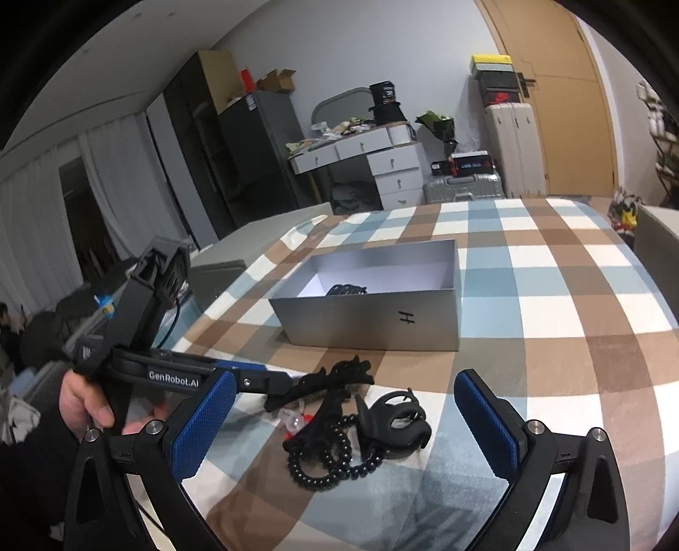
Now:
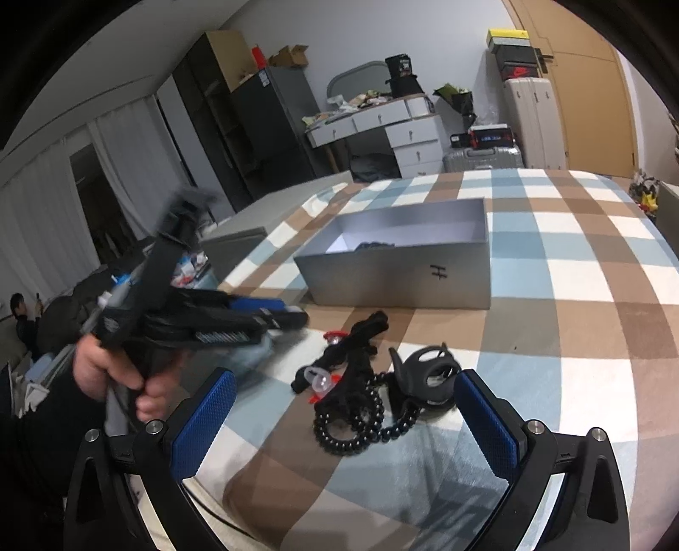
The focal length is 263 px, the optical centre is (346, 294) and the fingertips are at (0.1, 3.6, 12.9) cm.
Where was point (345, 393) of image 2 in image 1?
[310, 439]
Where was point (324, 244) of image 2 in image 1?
[298, 286]
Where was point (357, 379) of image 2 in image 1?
[325, 424]
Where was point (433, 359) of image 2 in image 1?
[398, 404]
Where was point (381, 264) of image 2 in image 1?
[352, 309]
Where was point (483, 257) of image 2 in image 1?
[450, 303]
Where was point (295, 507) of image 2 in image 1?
[272, 535]
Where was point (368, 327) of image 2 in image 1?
[338, 372]
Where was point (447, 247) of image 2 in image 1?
[415, 294]
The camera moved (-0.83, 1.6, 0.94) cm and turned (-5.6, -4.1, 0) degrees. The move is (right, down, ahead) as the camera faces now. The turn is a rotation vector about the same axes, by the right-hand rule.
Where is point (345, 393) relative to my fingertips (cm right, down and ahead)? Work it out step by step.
In image 1: (310, 439)
Lens distortion: too large to triangulate
Depth ≈ 14.4 cm
Right of the camera ≈ -0.1 cm
Down from the camera ≈ 5.7 cm
Offset = (right, down, depth) − fingertips = (-0.1, 5.7, 14.4) − (0.1, 3.6, 12.9) = (-0.2, 2.1, 1.5) cm
If I closed now, would that point be between the fingertips? no
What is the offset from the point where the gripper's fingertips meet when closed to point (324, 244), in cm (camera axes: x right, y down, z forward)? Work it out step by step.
In image 1: (298, 286)
Lens distortion: too large to triangulate
Depth ≈ 30.1 cm
Right of the camera = (x − centre x) × depth ÷ focal length = (324 − 346) × 30.1 ÷ 263 = -2.5 cm
Down from the camera = (y − centre y) × depth ÷ focal length = (244 − 294) × 30.1 ÷ 263 = -5.7 cm
Offset = (right, down, depth) − fingertips = (-2.5, -5.7, 30.1) − (0.1, 3.6, 12.9) = (-2.6, -9.3, 17.2) cm
If I closed now, would that point be between the fingertips? no
